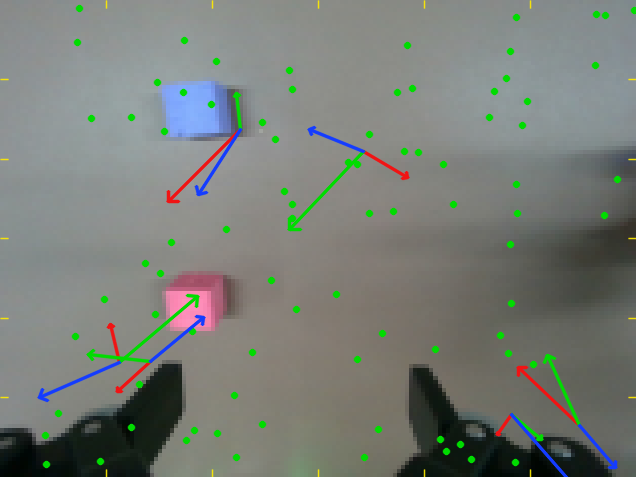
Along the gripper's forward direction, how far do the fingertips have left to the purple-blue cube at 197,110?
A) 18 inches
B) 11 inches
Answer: B) 11 inches
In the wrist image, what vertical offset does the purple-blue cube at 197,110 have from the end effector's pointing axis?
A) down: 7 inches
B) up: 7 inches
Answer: B) up: 7 inches
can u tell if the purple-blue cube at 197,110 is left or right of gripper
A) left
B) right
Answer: A) left
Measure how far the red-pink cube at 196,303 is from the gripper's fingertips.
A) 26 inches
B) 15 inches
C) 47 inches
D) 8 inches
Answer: B) 15 inches
